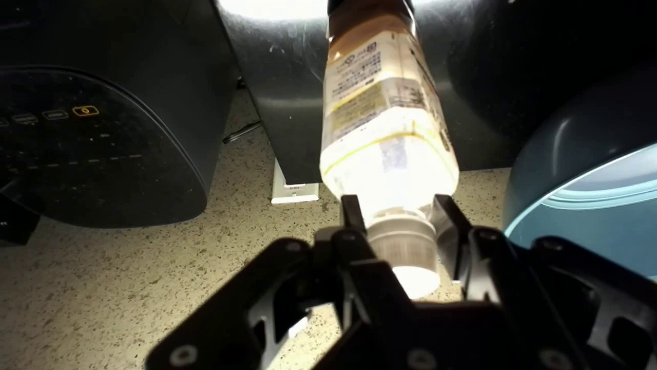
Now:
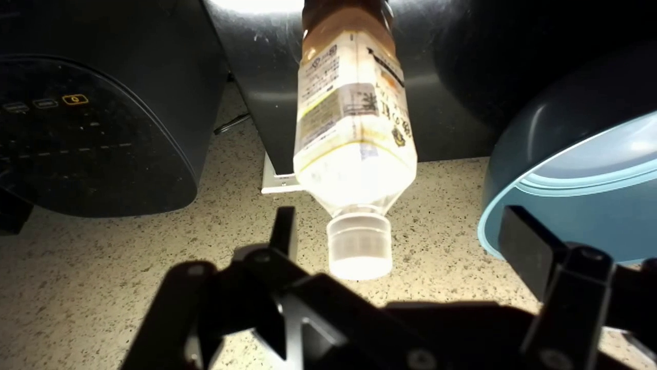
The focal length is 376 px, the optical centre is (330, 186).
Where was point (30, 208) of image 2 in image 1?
[37, 219]
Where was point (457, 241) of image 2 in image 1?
hidden
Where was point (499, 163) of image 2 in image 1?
[522, 176]
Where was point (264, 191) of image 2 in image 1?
[274, 201]
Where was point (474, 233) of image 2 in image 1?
hidden
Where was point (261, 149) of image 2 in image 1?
[270, 158]
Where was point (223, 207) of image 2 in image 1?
[232, 218]
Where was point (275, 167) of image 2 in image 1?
[286, 176]
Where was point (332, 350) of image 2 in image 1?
on the gripper
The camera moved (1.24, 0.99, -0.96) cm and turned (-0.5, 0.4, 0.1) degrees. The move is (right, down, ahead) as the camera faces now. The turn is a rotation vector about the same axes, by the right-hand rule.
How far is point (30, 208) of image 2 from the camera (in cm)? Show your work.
In image 1: (37, 219)
Lens distortion: small
Without the rotation = (37, 219) rotated by (0.5, -0.4, -0.1) degrees = (33, 216)
Shift in y = 216 - 208 = 8 px, too small to triangulate
Depth by eye ≈ 52.2 cm
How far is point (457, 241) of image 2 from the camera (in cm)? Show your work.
In image 1: hidden, so can't triangulate
Depth by eye ≈ 48.1 cm
